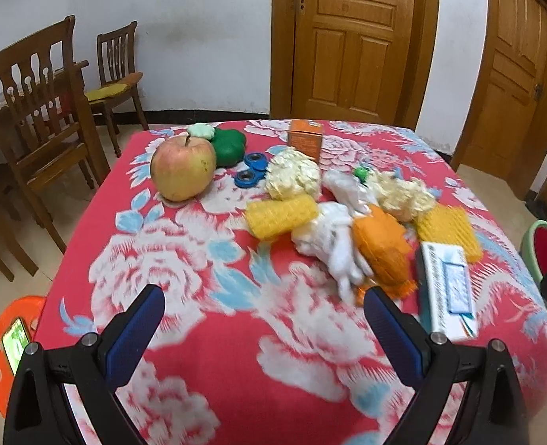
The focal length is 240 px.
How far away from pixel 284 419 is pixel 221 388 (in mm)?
46

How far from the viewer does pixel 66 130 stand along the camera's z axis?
63.2 centimetres

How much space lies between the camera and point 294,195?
229 millimetres

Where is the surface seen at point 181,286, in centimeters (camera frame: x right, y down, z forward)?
(-7.5, 5.3, 18.6)

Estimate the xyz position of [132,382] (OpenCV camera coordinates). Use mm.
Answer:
(-99, 115, 124)

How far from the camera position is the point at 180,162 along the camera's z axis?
217 millimetres

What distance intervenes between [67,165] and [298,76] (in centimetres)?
154.8

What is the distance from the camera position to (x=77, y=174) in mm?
1368

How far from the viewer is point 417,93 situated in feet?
3.741

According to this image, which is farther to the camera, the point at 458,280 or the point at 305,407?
the point at 458,280

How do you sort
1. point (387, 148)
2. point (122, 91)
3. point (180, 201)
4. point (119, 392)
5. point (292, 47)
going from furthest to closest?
1. point (292, 47)
2. point (122, 91)
3. point (387, 148)
4. point (180, 201)
5. point (119, 392)

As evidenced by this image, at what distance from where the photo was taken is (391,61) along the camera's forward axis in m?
1.218

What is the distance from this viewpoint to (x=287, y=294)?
0.607ft

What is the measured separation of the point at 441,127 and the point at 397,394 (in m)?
1.677

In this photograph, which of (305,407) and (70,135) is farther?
(70,135)

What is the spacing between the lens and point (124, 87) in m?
1.190

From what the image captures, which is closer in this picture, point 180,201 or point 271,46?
point 180,201

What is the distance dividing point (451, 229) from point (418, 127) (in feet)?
4.766

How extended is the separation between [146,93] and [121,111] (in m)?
0.345

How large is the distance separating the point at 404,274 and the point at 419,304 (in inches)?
1.86

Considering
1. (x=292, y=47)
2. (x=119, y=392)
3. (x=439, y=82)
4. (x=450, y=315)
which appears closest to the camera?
(x=119, y=392)

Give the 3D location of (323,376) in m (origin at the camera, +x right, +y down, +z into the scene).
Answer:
(0.034, 0.104, 0.138)

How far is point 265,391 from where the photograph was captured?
13.2 centimetres
